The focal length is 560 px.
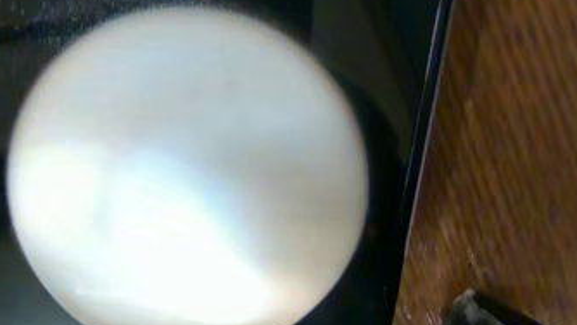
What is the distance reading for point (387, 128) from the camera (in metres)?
0.088

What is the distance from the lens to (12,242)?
85mm

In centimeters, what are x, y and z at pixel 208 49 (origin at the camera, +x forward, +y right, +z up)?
(7.9, -1.2, 1.6)

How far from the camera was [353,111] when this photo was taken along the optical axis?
0.086 meters

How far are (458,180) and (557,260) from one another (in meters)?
0.022

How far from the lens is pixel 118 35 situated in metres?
0.077

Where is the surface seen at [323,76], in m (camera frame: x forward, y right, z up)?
(0.083, 0.005, 0.013)

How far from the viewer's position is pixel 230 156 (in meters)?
0.082

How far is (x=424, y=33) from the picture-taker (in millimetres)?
86

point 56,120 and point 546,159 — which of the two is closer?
point 56,120

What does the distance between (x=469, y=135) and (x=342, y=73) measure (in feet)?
0.083

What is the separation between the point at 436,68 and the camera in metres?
0.089

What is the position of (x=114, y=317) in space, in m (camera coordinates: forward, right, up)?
(0.085, -0.027, -0.024)

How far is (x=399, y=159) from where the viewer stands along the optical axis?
90mm

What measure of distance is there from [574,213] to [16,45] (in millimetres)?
94

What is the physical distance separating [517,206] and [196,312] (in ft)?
0.182

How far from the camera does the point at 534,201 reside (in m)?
0.100

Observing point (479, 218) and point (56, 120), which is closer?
point (56, 120)

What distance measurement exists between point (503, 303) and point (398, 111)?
4.0 cm

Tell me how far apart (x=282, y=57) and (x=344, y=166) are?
0.018 metres
